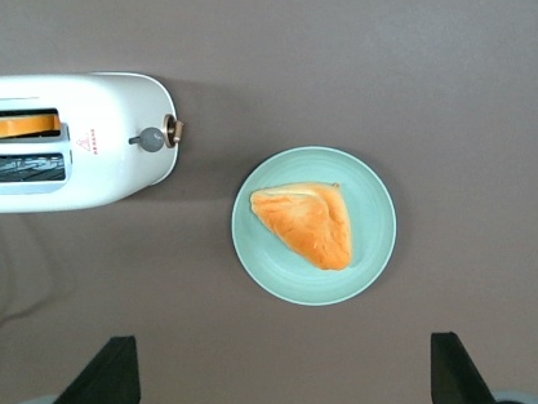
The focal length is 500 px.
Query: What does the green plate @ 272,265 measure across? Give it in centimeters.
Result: 19.9 cm
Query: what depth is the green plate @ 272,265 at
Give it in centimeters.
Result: 62.5 cm
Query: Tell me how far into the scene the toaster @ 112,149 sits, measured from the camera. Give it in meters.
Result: 0.454 m
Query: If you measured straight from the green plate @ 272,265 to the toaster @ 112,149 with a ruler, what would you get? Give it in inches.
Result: 10.2 in
